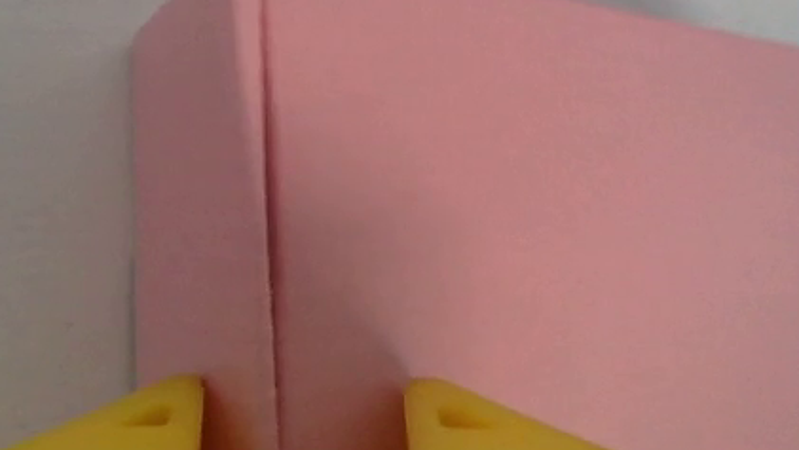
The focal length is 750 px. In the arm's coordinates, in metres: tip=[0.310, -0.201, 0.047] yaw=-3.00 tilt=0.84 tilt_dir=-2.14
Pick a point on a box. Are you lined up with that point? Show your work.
Box: at (558, 240)
Spot straight below the gripper: (320, 420)
Error right in the picture ≈ 0.035 m
Error up in the picture ≈ 0.022 m
Picture right, in the arm's axes = (cos(yaw), sin(yaw)) = (cos(-3.00), sin(-3.00)) = (-0.990, -0.141)
Picture up, in the arm's axes = (-sin(yaw), cos(yaw)) = (0.141, -0.990)
Move = error right × picture right + error up × picture up = 0.035 × (-0.990, -0.141) + 0.022 × (0.141, -0.990) = (-0.032, -0.027) m
Goal = tip + move = (0.310, -0.201) + (-0.032, -0.027) = (0.278, -0.228) m
Length of the move = √((-0.032)² + (-0.027)²) = 0.042 m
Lined up (within 0.02 m)? 0.042 ≥ 0.02, so no
